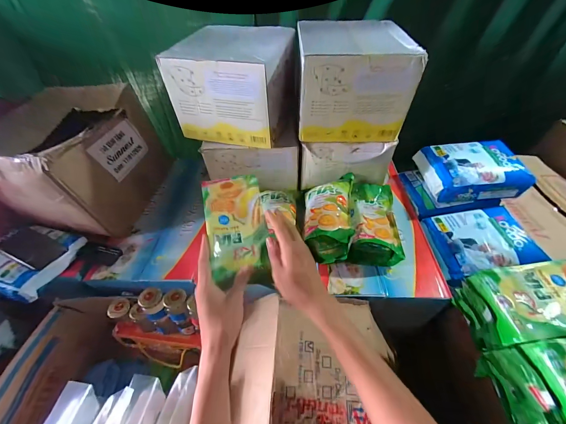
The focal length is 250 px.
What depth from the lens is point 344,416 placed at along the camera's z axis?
0.420m

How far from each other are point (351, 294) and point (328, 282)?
0.056 meters

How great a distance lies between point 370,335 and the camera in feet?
1.590

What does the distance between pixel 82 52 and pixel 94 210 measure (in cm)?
53.1

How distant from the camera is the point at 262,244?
43.6 centimetres

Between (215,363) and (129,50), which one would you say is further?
(129,50)

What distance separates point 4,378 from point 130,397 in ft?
1.087

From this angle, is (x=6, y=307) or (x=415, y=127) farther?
(x=415, y=127)

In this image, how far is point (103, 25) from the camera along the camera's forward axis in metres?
0.705

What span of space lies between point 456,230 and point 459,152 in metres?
0.221

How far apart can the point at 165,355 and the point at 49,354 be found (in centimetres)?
27.5

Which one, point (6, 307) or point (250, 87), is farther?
point (6, 307)

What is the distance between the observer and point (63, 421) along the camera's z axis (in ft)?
1.372

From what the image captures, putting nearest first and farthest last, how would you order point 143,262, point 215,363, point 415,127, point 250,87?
1. point 215,363
2. point 250,87
3. point 143,262
4. point 415,127

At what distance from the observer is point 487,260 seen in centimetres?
56.8

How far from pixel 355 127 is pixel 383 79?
111 mm

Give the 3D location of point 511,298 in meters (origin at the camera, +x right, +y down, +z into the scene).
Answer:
(0.353, 0.135, 0.385)

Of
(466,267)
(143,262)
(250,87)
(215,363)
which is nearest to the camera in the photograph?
(215,363)

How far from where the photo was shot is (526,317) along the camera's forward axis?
365 millimetres

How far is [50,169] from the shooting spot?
521mm

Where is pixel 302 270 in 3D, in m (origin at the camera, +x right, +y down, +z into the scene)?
(0.030, 0.091, 0.389)

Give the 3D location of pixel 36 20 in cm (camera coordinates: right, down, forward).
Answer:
(-69.6, -54.0, 70.2)

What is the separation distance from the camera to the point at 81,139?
57.9 cm
